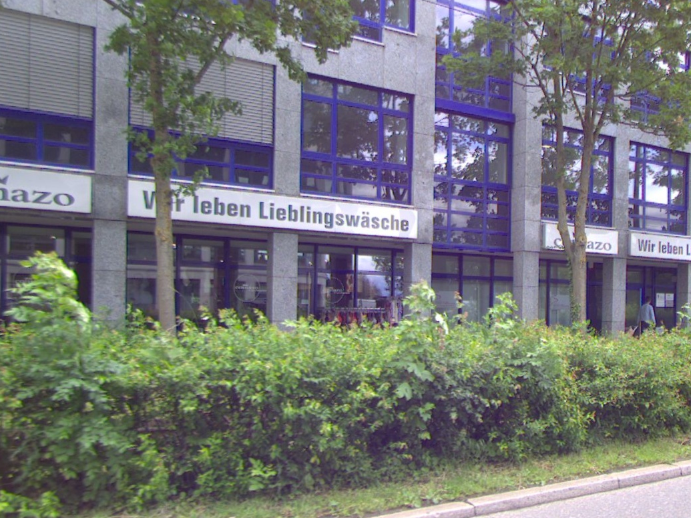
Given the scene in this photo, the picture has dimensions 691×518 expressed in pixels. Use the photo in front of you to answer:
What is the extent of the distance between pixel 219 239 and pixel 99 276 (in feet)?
13.8

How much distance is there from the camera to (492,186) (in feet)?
63.1

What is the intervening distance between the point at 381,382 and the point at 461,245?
1344cm

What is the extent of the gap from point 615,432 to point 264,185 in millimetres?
10607

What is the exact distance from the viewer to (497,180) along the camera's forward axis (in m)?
19.7

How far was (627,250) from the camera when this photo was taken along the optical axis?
20376 millimetres

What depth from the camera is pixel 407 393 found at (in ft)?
18.0

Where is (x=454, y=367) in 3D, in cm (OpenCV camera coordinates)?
(100, 95, 591)

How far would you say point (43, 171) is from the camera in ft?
44.2

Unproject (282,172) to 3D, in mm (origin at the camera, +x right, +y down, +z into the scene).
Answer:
(-1425, -1912, 15642)

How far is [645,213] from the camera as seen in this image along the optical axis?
21320 mm

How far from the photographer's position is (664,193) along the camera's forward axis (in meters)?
21.8

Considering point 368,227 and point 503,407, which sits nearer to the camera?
point 503,407

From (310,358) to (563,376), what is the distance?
9.06ft

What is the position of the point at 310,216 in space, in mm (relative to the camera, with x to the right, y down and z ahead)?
(-780, -945, 15720)

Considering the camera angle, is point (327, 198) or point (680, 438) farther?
point (327, 198)

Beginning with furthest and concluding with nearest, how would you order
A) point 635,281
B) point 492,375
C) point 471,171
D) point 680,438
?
point 635,281 → point 471,171 → point 680,438 → point 492,375

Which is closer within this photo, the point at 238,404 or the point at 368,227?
the point at 238,404

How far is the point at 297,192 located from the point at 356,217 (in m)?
1.55

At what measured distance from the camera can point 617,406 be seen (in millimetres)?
6829

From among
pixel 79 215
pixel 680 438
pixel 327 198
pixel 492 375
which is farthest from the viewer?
pixel 327 198

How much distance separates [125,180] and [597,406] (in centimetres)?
1064

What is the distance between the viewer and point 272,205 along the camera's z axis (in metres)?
15.4
